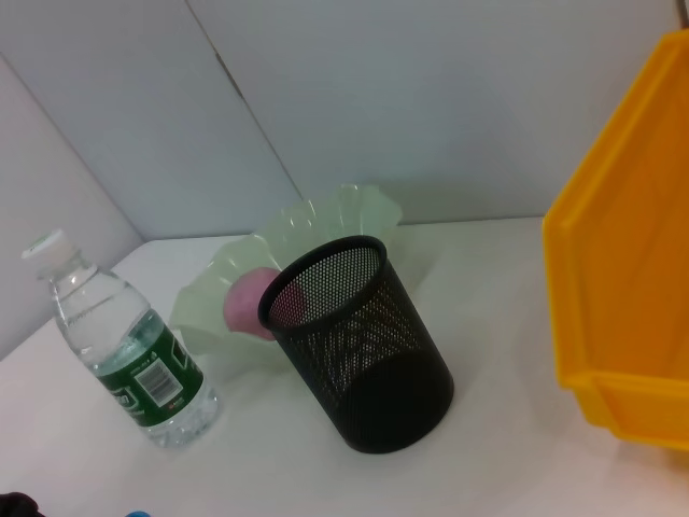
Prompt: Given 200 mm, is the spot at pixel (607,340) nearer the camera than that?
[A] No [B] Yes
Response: [A]

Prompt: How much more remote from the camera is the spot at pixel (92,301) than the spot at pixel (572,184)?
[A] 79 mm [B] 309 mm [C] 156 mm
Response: [C]

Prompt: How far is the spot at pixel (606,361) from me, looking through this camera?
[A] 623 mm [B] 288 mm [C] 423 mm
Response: [B]

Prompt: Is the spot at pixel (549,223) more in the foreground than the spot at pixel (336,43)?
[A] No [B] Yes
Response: [B]

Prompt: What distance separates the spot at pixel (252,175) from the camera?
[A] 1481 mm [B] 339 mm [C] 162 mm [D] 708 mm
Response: [D]

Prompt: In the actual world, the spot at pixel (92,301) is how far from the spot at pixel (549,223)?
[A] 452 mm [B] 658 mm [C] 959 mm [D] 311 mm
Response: [D]

